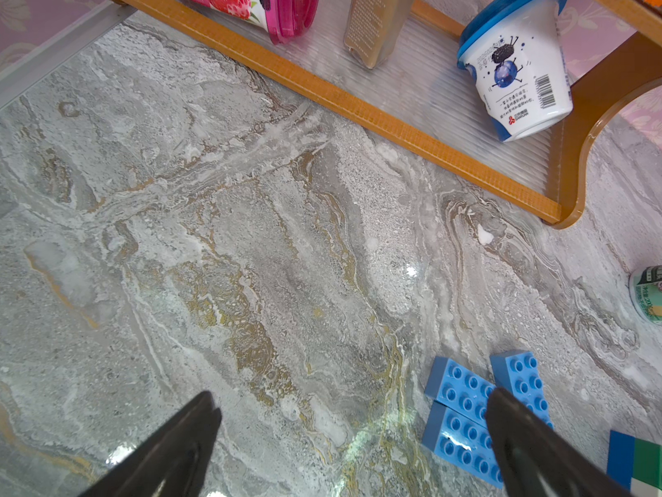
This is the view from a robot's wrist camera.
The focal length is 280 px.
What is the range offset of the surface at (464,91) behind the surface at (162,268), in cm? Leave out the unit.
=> 10.0
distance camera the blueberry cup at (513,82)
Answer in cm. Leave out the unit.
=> 25.1
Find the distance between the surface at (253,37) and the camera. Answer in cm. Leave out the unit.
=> 26.8
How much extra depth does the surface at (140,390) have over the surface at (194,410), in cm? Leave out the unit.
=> 10.4
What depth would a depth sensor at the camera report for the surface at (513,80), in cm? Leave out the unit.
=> 25.1
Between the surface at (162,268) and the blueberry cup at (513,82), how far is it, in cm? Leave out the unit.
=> 33.9
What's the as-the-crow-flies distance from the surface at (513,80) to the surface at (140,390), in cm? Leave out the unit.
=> 38.4
